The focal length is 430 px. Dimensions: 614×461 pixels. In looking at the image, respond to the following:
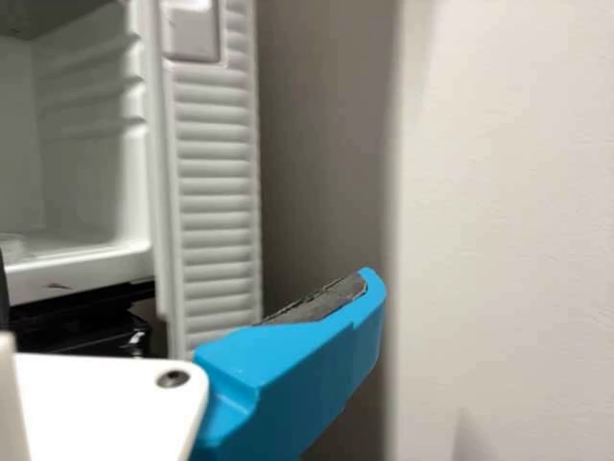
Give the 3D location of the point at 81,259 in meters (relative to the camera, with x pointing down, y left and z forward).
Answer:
(0.029, 0.218, 0.420)

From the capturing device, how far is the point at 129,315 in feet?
1.497

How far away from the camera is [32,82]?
58.9 centimetres

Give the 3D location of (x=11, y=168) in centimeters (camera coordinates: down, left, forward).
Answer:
(-8.3, 39.8, 58.6)

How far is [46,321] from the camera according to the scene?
39.6cm

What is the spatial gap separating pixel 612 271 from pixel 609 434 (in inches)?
3.57

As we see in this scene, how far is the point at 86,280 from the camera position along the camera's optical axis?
42.2 centimetres

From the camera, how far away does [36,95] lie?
0.590m

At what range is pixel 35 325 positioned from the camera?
38.9 cm

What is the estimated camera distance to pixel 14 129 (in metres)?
0.583

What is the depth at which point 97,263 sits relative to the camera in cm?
42.8

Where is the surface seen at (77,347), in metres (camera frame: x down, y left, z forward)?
(0.110, 0.215, 0.408)

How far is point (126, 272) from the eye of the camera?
0.445 meters
